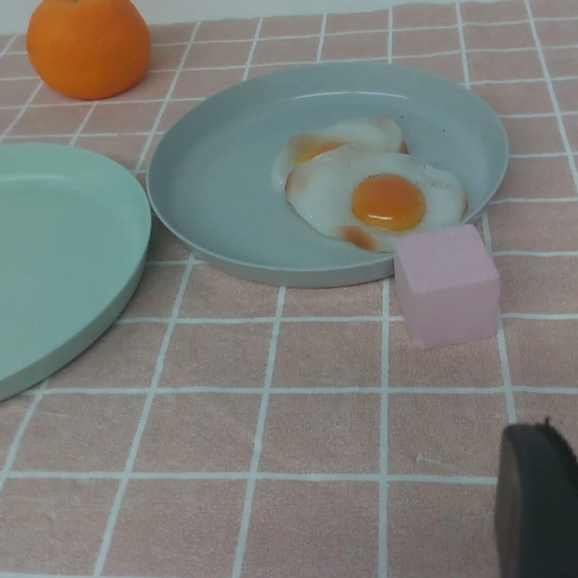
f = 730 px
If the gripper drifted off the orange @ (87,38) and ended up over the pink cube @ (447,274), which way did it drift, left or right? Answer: right
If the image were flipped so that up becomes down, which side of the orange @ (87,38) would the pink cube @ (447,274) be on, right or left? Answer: right
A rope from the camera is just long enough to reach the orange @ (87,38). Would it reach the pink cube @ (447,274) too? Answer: yes
